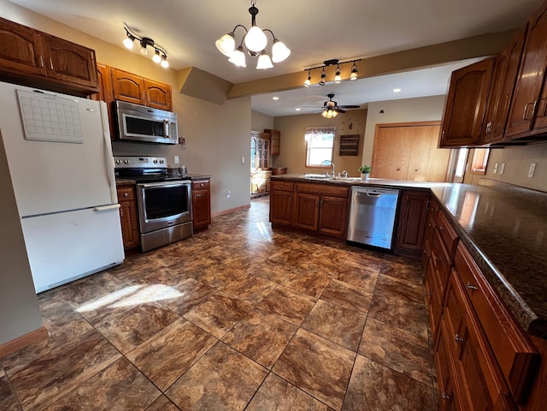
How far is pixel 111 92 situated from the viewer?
105 inches

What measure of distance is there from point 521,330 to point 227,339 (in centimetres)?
146

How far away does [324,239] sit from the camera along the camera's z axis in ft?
11.3

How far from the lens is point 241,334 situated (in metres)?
1.56

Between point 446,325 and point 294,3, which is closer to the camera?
point 446,325

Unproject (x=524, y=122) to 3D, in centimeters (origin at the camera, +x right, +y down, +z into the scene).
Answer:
(160, -53, 145)

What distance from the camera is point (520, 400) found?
0.48 meters

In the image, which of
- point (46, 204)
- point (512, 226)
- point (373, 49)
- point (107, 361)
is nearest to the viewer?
point (512, 226)

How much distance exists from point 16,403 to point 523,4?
14.4 feet

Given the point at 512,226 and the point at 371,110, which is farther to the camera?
the point at 371,110

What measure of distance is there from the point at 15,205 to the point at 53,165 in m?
0.67

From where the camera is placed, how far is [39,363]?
133 cm

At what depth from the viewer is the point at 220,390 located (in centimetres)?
118

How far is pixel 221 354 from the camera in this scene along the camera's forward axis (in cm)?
139

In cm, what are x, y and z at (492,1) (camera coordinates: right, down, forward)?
(184, -171, 191)

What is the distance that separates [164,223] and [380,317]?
264 centimetres

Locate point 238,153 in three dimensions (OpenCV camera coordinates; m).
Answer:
(-0.76, -1.13, 4.96)

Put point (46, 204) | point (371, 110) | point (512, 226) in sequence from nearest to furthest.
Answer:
point (512, 226), point (46, 204), point (371, 110)

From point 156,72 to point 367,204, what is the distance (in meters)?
3.53

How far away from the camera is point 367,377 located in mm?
1271

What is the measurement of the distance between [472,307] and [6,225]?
235 cm

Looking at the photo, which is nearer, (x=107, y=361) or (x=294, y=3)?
(x=107, y=361)

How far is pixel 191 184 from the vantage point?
3262mm
